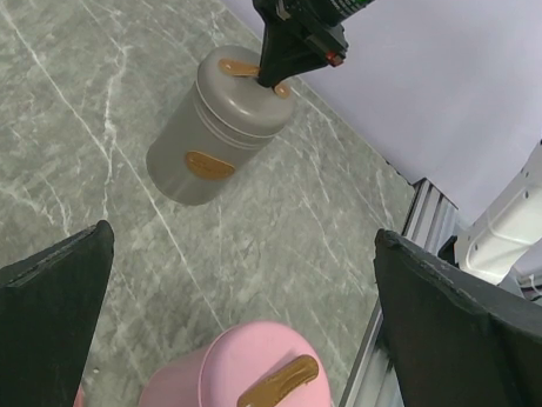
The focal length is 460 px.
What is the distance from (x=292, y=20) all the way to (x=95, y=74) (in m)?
0.33

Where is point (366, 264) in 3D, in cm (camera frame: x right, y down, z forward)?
(14.4, 9.1, 70.3)

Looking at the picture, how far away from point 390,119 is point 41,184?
2.028ft

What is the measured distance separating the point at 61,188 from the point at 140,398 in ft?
0.76

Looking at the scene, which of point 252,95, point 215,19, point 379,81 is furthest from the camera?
point 379,81

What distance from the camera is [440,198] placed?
2.961 feet

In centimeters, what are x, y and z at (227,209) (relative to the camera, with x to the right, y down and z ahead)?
(-5.7, 0.8, 60.3)

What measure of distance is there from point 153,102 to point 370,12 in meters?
0.40

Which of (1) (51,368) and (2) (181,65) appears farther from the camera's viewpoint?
(2) (181,65)

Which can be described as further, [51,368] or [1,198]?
[1,198]

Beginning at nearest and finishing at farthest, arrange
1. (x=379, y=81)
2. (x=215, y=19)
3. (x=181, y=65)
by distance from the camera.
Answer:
(x=181, y=65) < (x=215, y=19) < (x=379, y=81)

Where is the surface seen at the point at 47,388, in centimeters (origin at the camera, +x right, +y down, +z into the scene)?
(-5.2, 4.3, 10.7)

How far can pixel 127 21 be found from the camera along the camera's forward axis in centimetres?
65.6

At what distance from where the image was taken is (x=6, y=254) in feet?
1.42

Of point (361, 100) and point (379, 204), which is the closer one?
point (379, 204)

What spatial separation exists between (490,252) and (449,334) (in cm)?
50.3

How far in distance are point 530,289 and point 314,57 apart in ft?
2.35

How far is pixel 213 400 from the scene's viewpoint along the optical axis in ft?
1.05

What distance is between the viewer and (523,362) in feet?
0.22

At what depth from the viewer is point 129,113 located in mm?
585

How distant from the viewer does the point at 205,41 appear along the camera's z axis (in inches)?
28.77

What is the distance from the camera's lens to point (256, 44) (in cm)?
80.6

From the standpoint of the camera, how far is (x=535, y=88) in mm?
722
